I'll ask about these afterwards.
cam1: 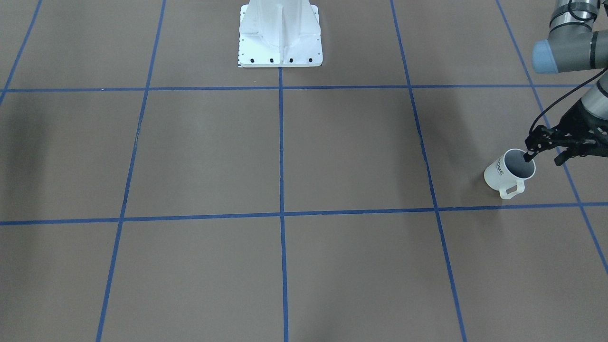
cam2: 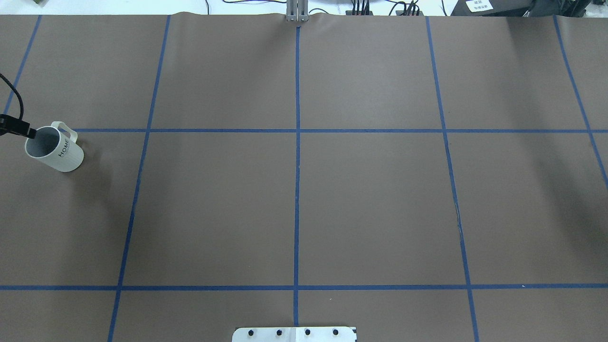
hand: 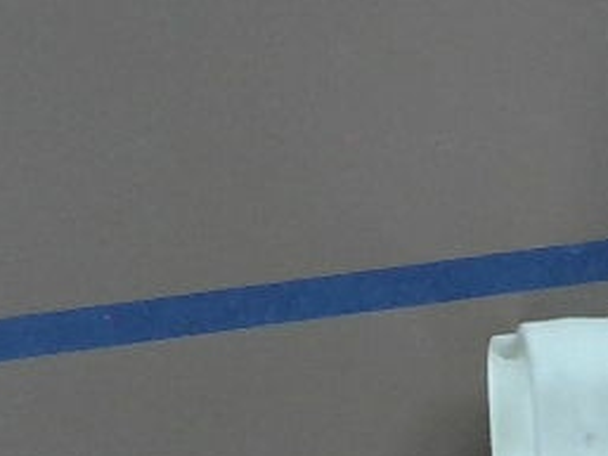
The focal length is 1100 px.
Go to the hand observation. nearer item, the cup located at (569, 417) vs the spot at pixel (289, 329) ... the cup located at (569, 417)
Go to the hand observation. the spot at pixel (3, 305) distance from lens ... 0.269 m
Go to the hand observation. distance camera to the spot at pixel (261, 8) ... 0.273 m
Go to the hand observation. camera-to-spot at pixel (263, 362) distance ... 0.263 m
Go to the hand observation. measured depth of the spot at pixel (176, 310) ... 0.266 m
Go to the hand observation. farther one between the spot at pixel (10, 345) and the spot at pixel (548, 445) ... the spot at pixel (10, 345)
